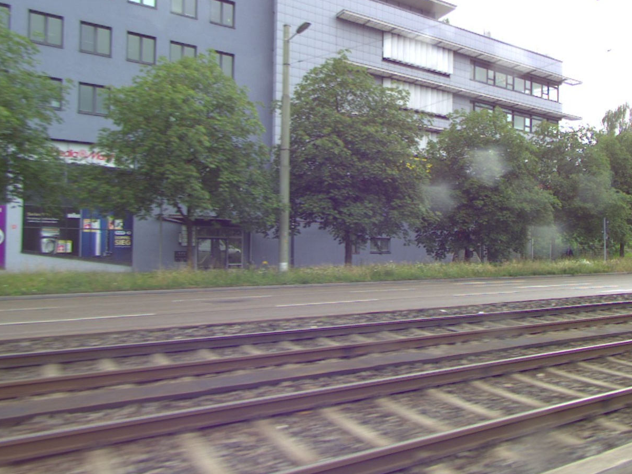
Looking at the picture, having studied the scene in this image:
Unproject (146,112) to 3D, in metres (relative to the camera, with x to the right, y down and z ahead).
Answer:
(-6.74, -4.75, 20.97)

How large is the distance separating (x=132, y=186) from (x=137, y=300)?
24.8 feet

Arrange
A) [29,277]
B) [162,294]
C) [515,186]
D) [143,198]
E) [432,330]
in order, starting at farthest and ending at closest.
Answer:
[515,186] → [143,198] → [29,277] → [162,294] → [432,330]

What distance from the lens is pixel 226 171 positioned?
20.9 m

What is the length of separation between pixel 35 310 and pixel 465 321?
9113 millimetres

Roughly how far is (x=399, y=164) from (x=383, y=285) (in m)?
8.28

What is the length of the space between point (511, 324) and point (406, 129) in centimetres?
1770

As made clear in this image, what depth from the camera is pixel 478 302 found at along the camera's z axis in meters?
11.6

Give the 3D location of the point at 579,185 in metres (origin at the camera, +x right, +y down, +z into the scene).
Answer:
(17.56, -3.29, 33.48)

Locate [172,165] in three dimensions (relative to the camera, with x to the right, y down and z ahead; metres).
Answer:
(-5.24, -2.51, 19.29)

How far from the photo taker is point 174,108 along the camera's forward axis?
1955 centimetres

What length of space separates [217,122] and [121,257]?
50.8 feet

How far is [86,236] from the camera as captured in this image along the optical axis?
1256 inches

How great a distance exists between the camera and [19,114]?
729 inches

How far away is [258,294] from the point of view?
15.0 m

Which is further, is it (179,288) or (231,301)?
(179,288)

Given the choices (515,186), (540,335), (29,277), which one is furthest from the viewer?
(515,186)

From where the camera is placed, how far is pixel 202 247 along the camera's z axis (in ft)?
132

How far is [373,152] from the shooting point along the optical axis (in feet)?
81.2

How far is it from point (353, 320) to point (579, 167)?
101ft

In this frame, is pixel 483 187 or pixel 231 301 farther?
pixel 483 187

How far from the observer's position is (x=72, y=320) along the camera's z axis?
32.0ft
